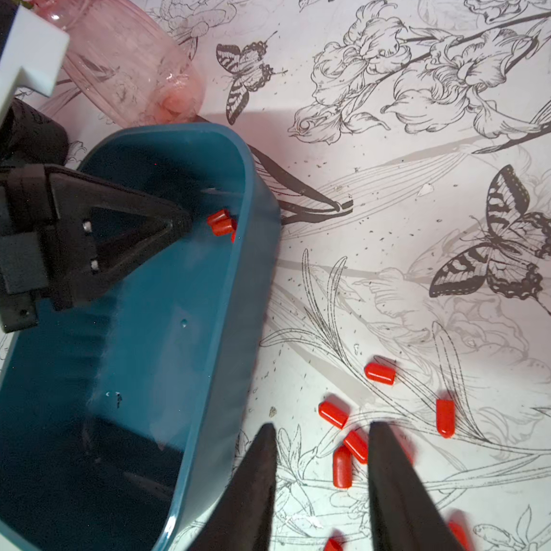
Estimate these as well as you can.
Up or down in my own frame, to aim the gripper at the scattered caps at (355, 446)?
Down.
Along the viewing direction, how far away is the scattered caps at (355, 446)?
Roughly 18.8 cm.
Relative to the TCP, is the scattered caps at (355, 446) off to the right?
Yes
